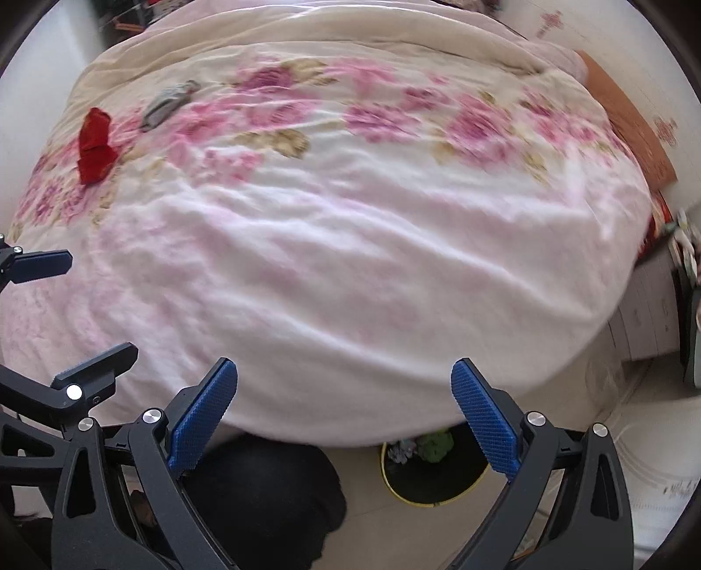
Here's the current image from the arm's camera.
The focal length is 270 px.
The spot at 274,306 lies at roughly 20.2 centimetres from the camera.
Looking at the crumpled grey wrapper located at 168,106 and the flowered bedspread located at 350,263, what sits nearer the lens is the flowered bedspread.
In the real scene, the spot at 375,223 and the spot at 274,306 are separated by 10.8 centimetres, point to point.
The spot at 408,365 and the flowered bedspread located at 350,263 sit about 9.4 centimetres from each other.
